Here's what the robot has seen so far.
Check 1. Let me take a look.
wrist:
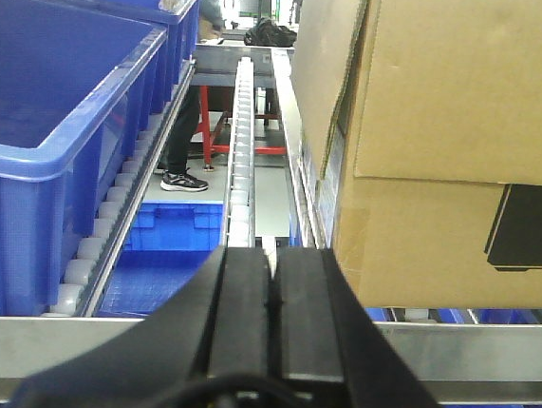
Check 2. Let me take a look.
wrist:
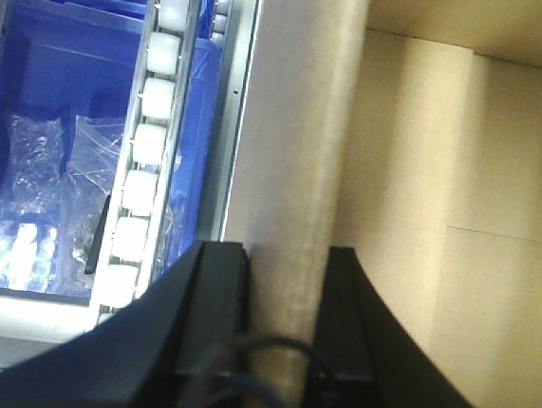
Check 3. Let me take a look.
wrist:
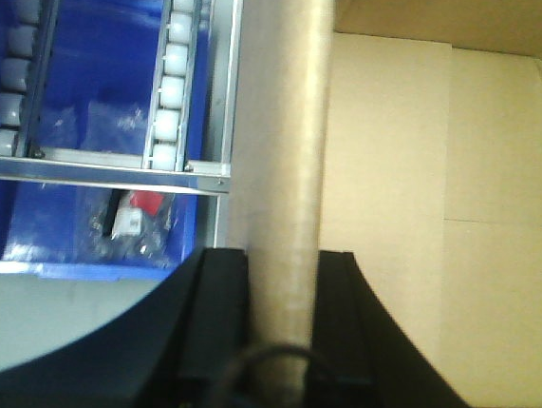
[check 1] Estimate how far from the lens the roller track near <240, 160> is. 700 millimeters
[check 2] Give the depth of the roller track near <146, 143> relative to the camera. 383 millimeters
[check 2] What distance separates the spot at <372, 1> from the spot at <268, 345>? 277 millimeters
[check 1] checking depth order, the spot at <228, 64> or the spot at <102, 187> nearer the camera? the spot at <102, 187>
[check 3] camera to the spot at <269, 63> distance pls 106 millimeters
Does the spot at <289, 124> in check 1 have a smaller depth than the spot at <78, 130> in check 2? yes
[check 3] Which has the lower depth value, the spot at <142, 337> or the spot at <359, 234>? the spot at <142, 337>
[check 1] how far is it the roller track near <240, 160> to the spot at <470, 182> 412 millimeters
